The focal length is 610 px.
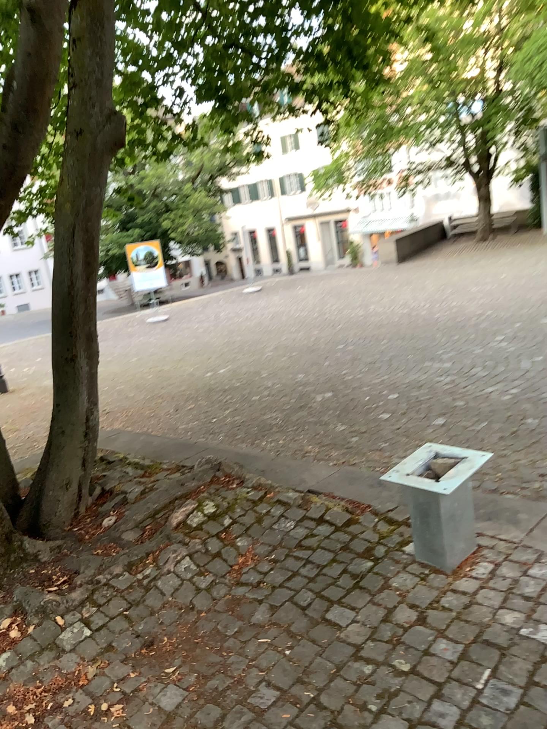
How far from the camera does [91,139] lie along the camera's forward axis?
309 centimetres

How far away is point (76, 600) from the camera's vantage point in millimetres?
2564

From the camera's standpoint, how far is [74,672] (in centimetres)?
223

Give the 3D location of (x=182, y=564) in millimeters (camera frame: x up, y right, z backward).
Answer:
(-905, -414, -2725)

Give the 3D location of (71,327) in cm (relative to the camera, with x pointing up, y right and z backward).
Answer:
(19, -108, -323)

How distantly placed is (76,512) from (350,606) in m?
1.70

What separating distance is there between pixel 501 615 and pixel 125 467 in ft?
8.05

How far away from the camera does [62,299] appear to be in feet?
10.6

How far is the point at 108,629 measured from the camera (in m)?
2.40

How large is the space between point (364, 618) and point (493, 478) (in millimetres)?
1643

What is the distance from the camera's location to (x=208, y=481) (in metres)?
3.42

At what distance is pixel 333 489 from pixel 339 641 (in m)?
1.20

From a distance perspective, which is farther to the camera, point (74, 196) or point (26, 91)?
point (74, 196)

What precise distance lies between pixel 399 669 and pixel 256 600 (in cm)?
67

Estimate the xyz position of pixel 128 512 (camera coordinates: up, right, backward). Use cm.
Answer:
(-80, -78, -321)

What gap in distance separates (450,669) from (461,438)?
2.49 metres

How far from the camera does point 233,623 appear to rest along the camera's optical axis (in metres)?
2.34

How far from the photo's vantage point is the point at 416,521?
97.4 inches

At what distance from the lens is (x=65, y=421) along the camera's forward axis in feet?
10.8
